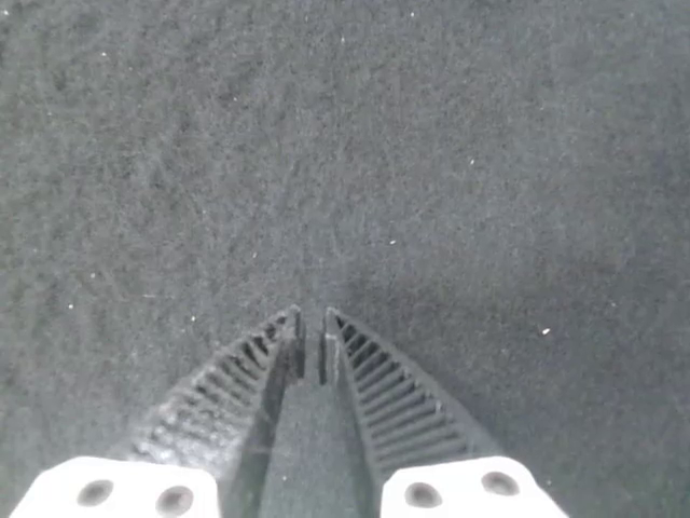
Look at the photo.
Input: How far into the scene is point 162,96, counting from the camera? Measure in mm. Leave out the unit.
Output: 150
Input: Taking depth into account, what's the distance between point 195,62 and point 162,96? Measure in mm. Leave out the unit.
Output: 15
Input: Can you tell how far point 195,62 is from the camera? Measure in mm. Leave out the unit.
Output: 150
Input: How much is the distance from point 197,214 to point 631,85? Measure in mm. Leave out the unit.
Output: 127
